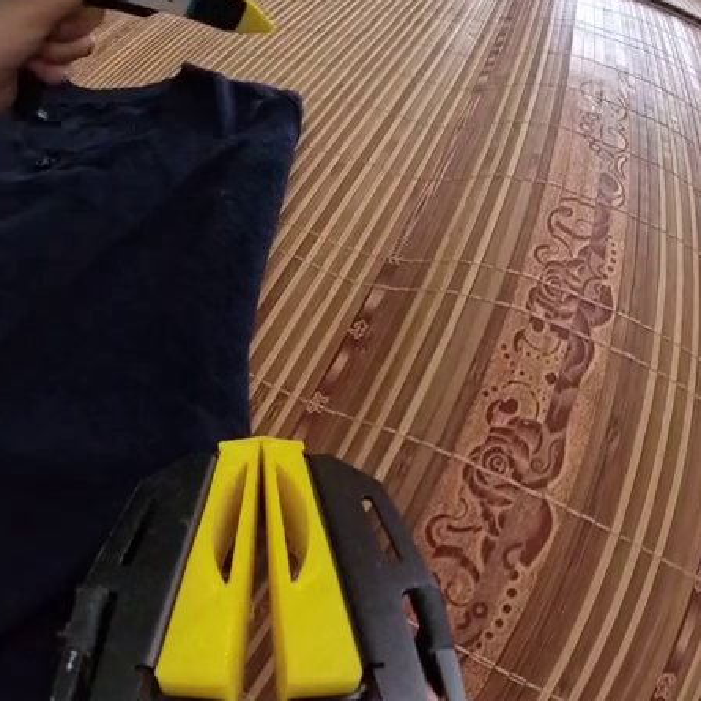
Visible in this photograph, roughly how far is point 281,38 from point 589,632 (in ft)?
2.303

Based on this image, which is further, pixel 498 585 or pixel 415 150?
pixel 415 150

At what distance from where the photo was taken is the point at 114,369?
29.7 centimetres

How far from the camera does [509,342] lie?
273 mm

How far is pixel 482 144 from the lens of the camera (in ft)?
1.261

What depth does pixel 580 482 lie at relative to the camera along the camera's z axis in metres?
0.225

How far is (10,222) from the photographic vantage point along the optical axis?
1.311ft

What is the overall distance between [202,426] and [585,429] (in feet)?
0.768

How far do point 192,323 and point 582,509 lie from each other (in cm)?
28.0

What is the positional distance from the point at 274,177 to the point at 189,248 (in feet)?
0.334

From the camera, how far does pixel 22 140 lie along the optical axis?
47.5cm

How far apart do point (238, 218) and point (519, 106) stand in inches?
12.10

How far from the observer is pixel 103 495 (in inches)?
9.83

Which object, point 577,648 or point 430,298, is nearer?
point 577,648

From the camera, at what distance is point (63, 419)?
27.7 centimetres

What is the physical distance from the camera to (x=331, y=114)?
0.432 m

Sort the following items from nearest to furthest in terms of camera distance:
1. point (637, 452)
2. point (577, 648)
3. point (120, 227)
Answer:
point (577, 648), point (637, 452), point (120, 227)

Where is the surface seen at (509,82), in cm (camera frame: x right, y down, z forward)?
(18.7, -29.5, 44.0)

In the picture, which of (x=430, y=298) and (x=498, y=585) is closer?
(x=498, y=585)

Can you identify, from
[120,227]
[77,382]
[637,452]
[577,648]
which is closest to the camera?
[577,648]

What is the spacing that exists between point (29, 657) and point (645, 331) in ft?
1.544

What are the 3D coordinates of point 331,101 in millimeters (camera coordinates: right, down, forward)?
(-11, -269, 445)

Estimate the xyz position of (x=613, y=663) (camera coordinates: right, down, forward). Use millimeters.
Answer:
(146, 153, 174)
